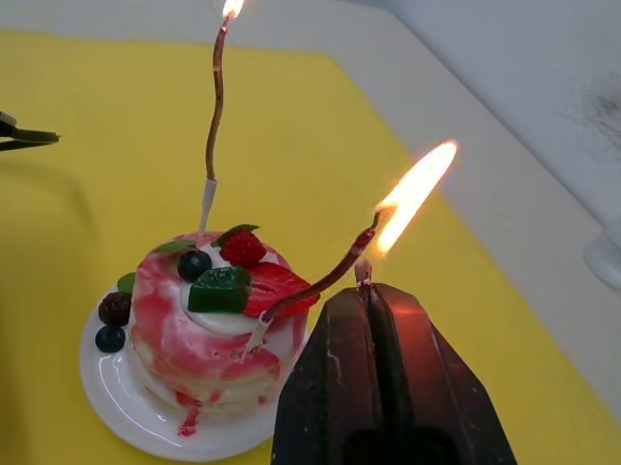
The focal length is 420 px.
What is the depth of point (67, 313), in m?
0.23
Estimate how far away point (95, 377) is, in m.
0.21
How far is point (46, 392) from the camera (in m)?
0.21
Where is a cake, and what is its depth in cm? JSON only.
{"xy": [203, 286], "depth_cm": 18.6}
